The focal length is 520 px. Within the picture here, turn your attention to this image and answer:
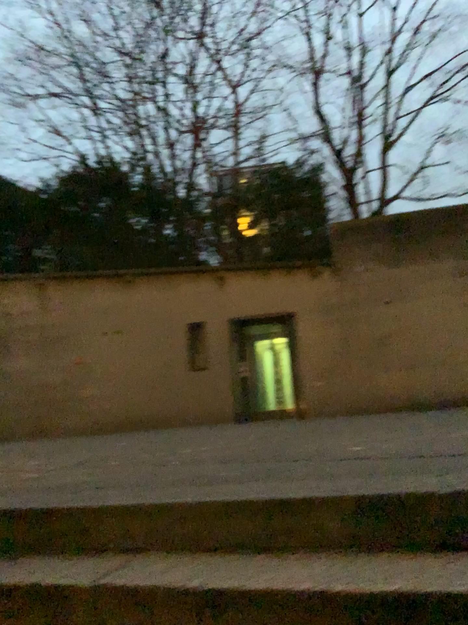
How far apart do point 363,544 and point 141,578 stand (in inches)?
25.9

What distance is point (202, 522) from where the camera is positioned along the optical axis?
1.75 meters

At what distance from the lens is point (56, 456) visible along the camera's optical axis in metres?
4.41

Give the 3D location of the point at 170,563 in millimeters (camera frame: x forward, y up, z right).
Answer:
(1547, -765, -185)

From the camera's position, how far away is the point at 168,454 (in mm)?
4086

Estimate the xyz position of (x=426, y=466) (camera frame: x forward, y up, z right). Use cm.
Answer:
(176, -54, 65)

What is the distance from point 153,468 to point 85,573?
6.33 ft

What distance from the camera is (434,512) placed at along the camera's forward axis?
5.10 ft

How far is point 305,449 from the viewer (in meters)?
4.00

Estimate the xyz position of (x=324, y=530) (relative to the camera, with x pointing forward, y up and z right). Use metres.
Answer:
(1.60, -0.68, 0.28)

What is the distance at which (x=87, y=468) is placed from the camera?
393cm

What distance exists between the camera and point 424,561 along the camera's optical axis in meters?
1.35

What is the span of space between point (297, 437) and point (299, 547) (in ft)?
9.08

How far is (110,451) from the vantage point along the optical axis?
453cm

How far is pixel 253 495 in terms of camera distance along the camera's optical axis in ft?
5.77
